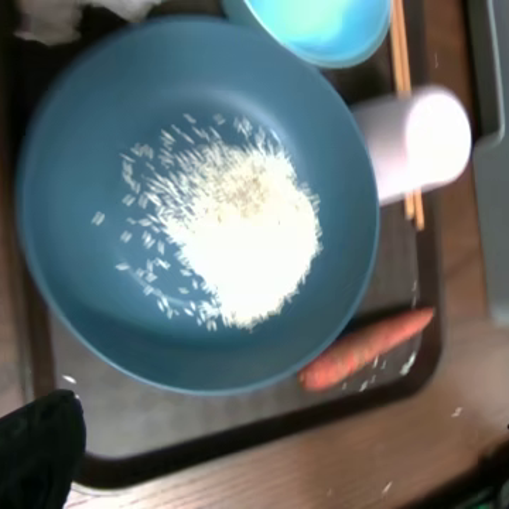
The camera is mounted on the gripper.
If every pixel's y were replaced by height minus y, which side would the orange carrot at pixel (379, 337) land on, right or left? Right
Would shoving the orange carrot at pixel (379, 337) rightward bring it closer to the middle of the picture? No
